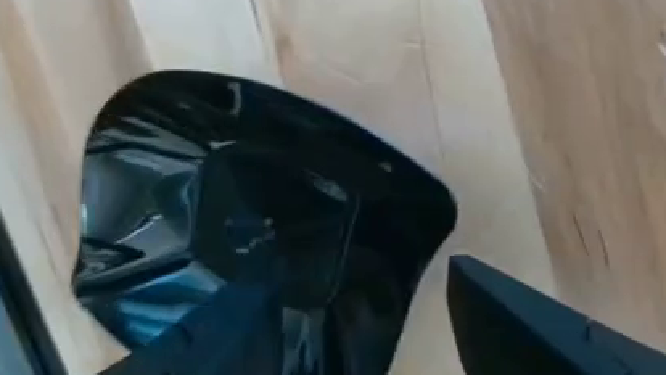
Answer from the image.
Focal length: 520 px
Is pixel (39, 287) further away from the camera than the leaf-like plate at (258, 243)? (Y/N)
Y

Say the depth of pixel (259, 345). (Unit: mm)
~81 mm

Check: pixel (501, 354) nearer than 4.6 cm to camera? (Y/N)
N

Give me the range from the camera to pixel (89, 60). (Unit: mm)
~149 mm

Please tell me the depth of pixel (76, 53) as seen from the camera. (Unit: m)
~0.150 m

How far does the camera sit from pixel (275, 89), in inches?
~4.7 in

